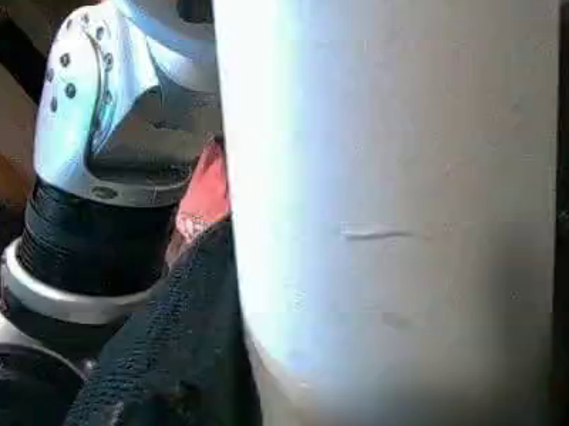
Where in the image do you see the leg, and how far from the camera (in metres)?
[380,119], 0.059 metres

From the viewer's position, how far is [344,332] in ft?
0.221

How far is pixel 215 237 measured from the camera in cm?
8.7

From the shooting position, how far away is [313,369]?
2.79 inches

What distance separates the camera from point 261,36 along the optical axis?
0.206ft

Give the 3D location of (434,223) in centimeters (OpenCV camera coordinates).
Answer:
(1.7, 0.1, 6.2)

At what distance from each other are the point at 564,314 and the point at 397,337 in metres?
0.026

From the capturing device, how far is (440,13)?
56mm

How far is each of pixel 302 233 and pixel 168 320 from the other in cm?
2.2

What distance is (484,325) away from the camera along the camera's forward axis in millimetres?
66

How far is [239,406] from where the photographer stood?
76mm

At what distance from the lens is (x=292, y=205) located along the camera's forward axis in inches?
2.59

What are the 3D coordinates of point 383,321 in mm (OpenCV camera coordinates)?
(12, 13, 66)

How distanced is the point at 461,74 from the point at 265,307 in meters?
0.037
